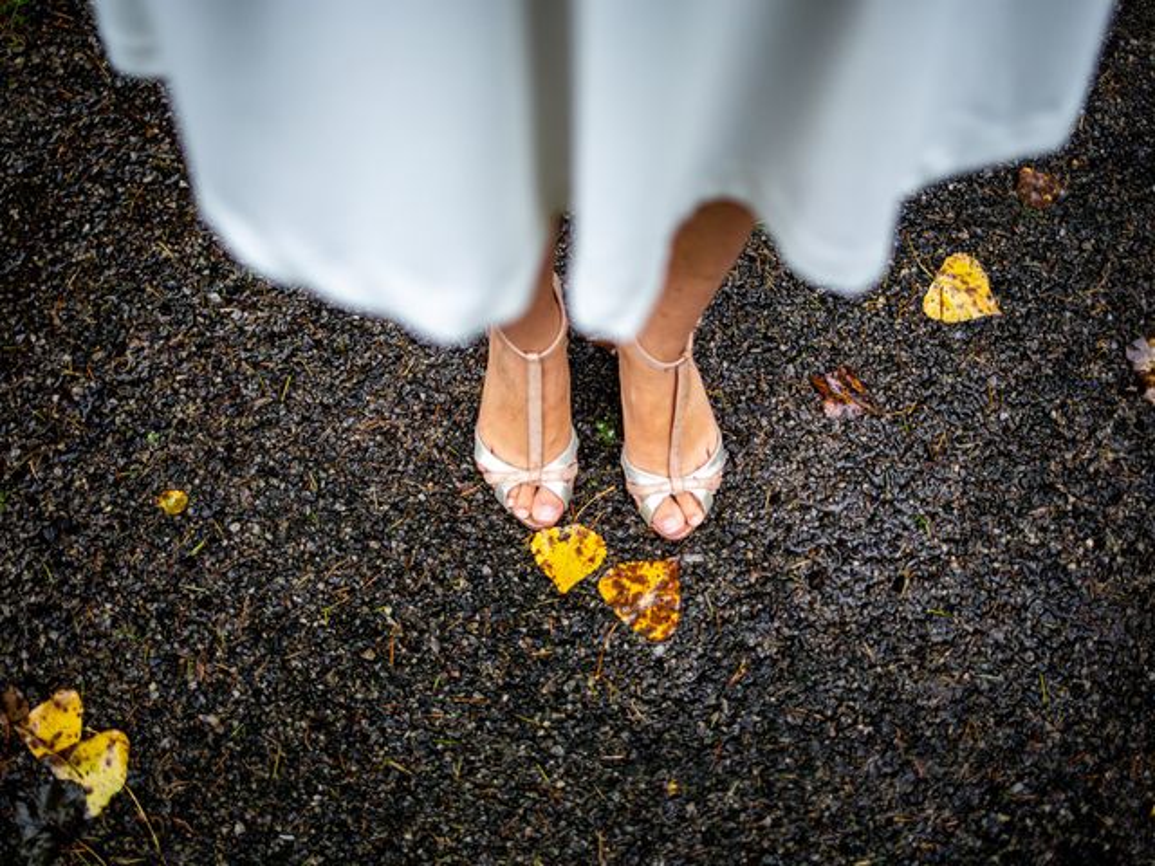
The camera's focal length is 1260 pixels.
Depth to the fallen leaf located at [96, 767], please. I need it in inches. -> 38.5
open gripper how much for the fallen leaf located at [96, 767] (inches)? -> 2.3
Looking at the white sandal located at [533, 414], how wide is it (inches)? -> 3.3
